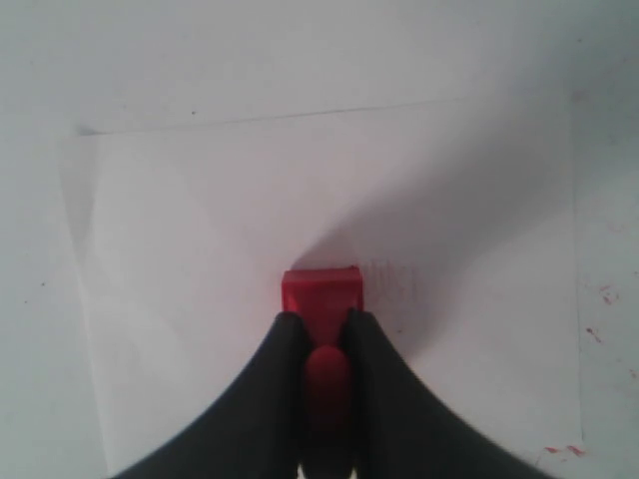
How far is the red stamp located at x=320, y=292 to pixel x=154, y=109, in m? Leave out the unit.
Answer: 0.061
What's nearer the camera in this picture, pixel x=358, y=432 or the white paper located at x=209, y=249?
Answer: pixel x=358, y=432
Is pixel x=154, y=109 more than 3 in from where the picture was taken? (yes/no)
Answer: yes
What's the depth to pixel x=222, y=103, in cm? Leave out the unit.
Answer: 12.2
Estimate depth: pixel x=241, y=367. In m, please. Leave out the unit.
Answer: 0.131
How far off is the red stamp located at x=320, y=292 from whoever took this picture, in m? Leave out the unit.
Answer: 0.119
